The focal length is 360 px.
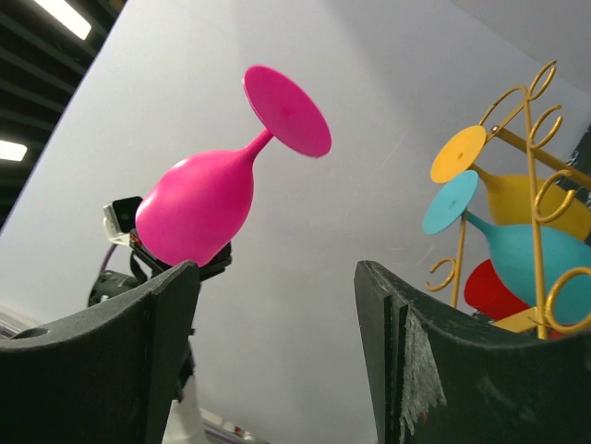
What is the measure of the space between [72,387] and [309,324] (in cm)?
76.1

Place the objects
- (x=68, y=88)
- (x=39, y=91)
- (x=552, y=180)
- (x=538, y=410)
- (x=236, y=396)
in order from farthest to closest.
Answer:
(x=68, y=88)
(x=39, y=91)
(x=236, y=396)
(x=552, y=180)
(x=538, y=410)

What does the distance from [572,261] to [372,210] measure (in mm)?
483

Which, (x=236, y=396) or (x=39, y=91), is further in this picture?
(x=39, y=91)

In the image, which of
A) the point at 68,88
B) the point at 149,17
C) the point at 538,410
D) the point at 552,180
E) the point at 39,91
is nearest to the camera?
the point at 538,410

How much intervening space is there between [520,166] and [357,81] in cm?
39.6

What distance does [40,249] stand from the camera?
757 millimetres

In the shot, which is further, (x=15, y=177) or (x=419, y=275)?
(x=15, y=177)

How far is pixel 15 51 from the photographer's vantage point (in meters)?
2.020

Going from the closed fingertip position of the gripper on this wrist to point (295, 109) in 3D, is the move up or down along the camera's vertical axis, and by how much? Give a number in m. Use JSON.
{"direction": "up", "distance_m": 0.096}

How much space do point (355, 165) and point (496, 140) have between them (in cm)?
31.0

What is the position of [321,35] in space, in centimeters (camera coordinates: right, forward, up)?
(5.2, 73.6, 38.6)

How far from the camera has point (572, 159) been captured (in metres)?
0.740

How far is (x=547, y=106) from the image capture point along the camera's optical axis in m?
0.770

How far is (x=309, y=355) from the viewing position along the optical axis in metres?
0.802

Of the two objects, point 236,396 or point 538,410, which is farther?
point 236,396

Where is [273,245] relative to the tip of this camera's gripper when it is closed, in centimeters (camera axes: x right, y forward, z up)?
(-4.0, 62.6, -2.6)

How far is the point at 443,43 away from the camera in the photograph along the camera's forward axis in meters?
0.748

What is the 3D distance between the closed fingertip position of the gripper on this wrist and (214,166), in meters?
0.161

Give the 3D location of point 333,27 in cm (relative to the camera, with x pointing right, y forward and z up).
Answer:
(7.7, 73.6, 40.3)

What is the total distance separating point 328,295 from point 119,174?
0.507 metres

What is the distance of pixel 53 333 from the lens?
2.82 inches

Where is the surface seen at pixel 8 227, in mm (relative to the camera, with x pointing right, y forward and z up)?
(-600, 749, -3)

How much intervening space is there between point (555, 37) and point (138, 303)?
0.883 meters

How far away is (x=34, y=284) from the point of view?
76.4cm

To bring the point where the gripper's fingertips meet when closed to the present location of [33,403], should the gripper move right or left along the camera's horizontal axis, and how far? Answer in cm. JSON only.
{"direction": "left", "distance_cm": 3.2}

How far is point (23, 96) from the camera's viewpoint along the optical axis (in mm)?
2234
